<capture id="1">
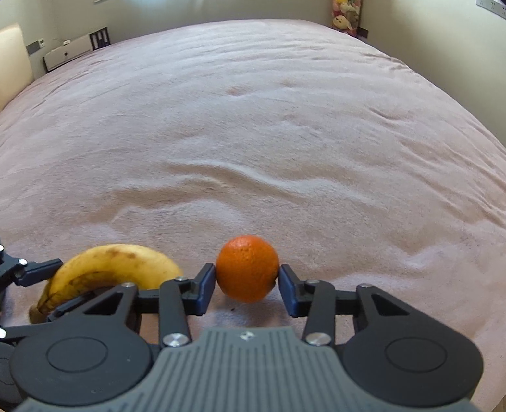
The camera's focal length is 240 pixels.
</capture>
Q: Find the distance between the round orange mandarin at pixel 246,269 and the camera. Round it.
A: About 5 inches.
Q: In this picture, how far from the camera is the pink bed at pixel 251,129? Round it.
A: About 13 inches.
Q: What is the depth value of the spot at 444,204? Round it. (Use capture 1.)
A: About 9 inches.
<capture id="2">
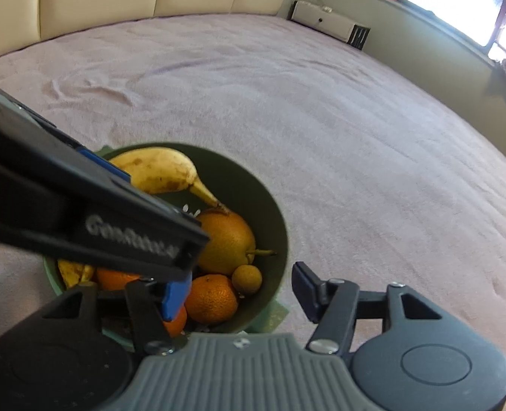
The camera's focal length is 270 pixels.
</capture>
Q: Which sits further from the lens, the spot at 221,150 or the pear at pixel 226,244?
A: The spot at 221,150.
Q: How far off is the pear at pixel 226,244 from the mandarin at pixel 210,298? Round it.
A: About 2 inches.
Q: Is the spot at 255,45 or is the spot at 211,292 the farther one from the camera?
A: The spot at 255,45.
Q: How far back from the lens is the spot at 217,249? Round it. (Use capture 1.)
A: About 8 inches.
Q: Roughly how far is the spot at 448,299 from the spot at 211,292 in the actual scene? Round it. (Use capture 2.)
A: About 13 inches.
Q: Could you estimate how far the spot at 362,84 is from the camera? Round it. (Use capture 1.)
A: About 18 inches.
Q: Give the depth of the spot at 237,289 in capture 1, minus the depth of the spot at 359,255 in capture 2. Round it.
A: -8 inches.
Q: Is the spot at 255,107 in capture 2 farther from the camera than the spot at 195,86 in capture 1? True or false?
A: True.
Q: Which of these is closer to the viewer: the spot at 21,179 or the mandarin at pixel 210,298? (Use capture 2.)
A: The spot at 21,179.
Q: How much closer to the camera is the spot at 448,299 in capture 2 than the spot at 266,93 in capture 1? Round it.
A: 4 inches.
